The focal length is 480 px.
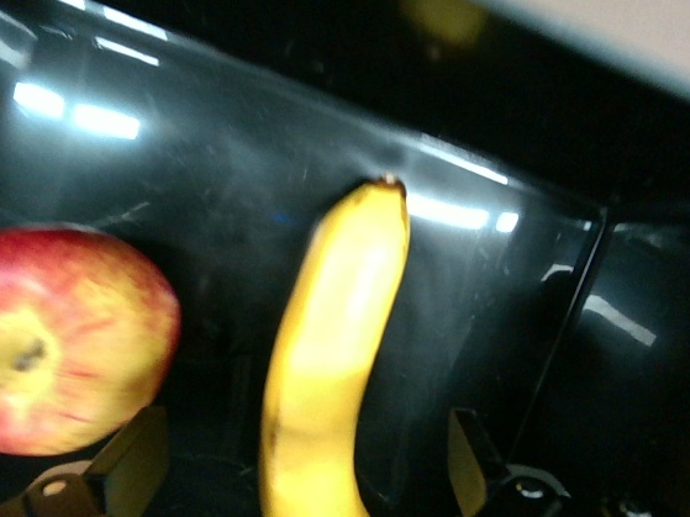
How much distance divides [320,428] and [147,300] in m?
0.07

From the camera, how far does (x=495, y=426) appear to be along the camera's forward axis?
0.23 m

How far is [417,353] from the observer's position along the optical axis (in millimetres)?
218

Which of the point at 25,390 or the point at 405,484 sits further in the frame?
the point at 405,484

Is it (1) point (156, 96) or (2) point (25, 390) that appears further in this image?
(1) point (156, 96)

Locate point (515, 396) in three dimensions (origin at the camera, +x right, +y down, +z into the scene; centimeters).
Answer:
(7.9, 6.5, 22.4)

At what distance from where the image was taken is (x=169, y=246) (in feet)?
0.66

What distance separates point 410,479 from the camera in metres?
0.22

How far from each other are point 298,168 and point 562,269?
5.04 inches

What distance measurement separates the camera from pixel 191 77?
19.5cm

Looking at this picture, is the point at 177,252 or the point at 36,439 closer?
the point at 36,439

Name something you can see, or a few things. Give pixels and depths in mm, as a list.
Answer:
- banana [335,362]: 161 mm
- apple [45,339]: 134 mm
- glossy box floor [247,163]: 201 mm

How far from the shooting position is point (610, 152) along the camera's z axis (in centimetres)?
15.5

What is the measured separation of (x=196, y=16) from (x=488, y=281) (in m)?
0.16

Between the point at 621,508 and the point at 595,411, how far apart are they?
10.4cm

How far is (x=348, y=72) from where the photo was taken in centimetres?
16.5

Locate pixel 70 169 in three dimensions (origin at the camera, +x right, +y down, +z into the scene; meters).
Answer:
(-0.113, -0.037, 0.194)

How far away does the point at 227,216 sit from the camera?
0.665ft
